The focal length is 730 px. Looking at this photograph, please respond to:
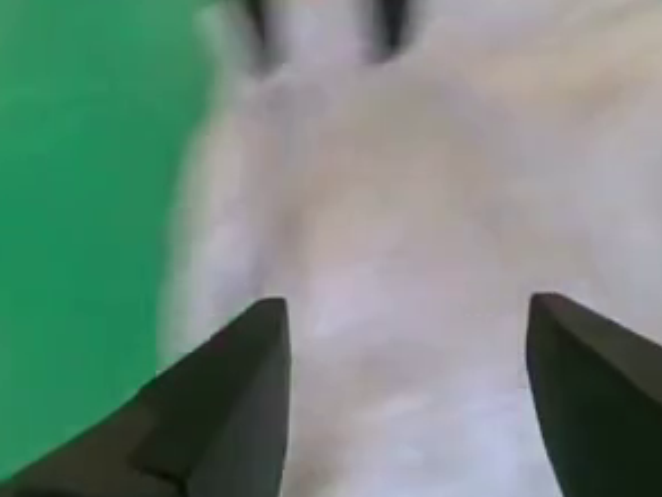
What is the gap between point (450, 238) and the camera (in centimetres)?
24.3

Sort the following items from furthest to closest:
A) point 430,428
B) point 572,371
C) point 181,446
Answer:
1. point 430,428
2. point 572,371
3. point 181,446

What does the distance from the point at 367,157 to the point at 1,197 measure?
0.478 ft

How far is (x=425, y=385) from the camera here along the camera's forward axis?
0.218 metres

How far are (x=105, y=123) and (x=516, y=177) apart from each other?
16.6 centimetres

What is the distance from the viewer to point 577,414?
88mm

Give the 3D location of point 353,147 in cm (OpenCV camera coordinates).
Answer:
(0.8, -3.7, 26.9)

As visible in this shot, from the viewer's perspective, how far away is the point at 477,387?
0.216 meters

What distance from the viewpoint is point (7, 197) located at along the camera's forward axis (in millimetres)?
288

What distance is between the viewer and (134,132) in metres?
0.296

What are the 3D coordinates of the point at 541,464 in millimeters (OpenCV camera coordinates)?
(58, 60, 205)

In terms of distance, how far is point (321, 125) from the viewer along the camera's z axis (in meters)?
0.276

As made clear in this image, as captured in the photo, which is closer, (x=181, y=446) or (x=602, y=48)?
(x=181, y=446)

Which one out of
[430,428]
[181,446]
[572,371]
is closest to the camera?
[181,446]

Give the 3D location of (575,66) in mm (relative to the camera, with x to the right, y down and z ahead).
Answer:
(92, -69, 273)

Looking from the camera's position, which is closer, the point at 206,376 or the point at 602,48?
the point at 206,376

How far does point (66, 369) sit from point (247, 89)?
0.125 metres

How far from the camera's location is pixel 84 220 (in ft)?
0.909

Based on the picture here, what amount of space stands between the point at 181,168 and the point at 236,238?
46 mm

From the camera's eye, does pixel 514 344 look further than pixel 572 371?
Yes

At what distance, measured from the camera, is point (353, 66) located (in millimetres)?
289

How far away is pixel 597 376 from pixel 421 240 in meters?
0.163

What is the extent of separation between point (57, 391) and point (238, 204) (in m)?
0.087
